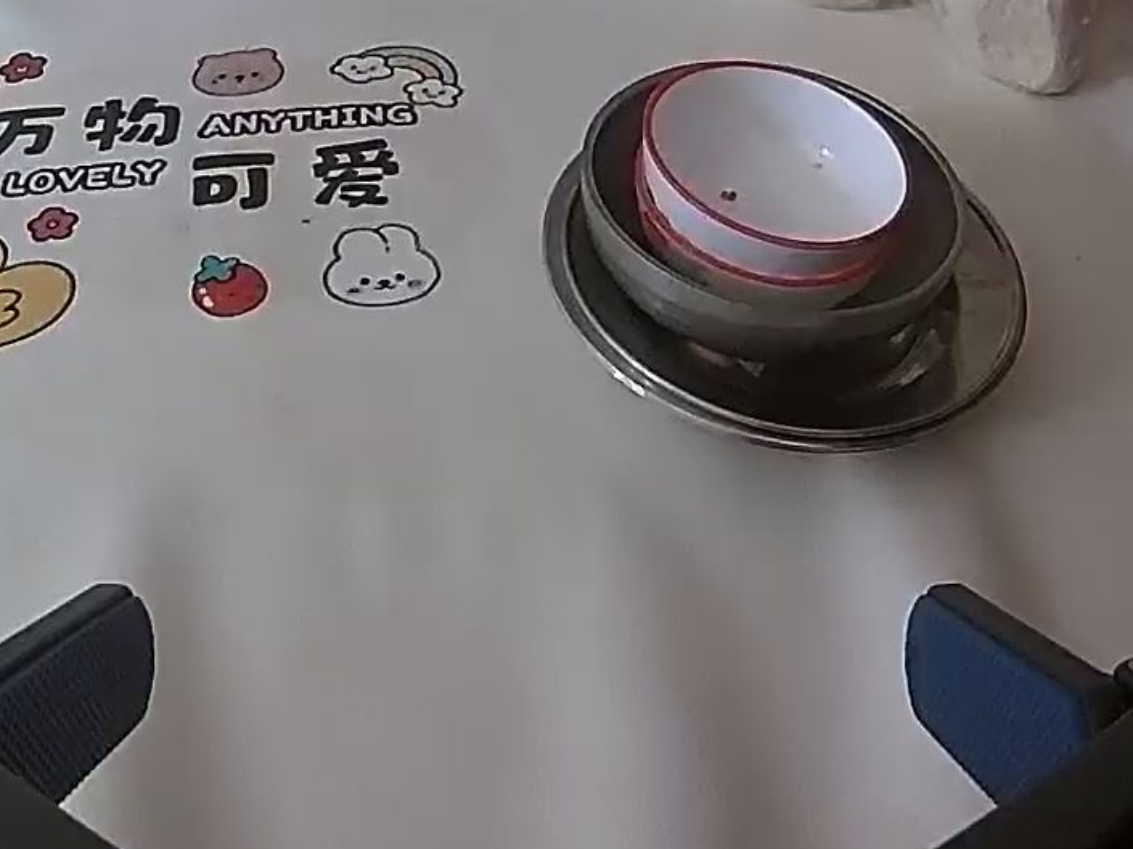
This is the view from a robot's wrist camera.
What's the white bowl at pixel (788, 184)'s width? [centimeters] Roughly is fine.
9
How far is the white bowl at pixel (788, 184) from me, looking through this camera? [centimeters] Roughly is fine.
38
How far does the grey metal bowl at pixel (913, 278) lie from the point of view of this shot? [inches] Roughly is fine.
14
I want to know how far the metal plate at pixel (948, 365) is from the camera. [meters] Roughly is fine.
0.38
